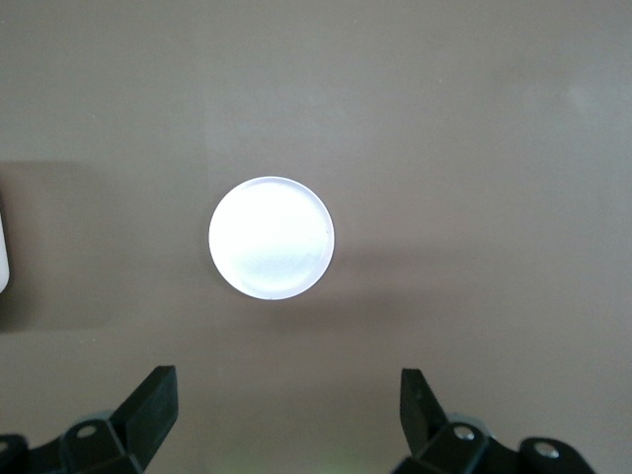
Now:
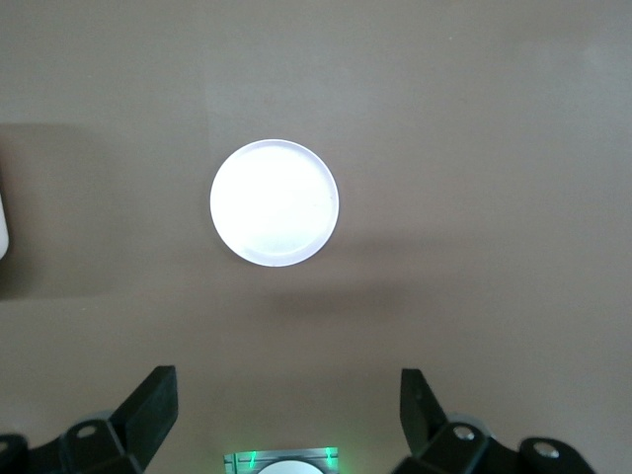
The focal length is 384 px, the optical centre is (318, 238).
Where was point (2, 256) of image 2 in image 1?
[2, 289]
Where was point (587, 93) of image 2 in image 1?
[571, 131]
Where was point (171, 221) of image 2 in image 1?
[170, 255]
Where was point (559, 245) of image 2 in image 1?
[550, 276]
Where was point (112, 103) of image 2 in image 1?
[114, 141]
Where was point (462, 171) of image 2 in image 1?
[454, 205]
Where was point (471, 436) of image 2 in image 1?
on the gripper
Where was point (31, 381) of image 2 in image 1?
[26, 415]
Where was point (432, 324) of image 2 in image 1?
[426, 354]
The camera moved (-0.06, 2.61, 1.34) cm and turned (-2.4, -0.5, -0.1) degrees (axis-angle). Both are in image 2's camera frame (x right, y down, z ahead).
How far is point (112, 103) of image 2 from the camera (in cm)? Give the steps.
In image 1: (114, 141)
Lens distortion: small
Without the rotation = (114, 141) rotated by (2.4, 0.5, 0.1) degrees = (116, 124)
Disparity in y = 124 − 103 = 21 px
Pixels from centre = 124 − 238 = -114 px
Depth = (focal length × move down − pixels from centre × move ahead) ÷ disparity = (384 × 2.61 − (-114) × 1.34) ÷ 21 = (1002.24 − (-152.76)) ÷ 21 = 1155 ÷ 21 = 55.0 cm
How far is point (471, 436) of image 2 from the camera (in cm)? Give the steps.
In image 1: it moves with the camera, so can't triangulate
Estimated depth ≈ 10.2 cm
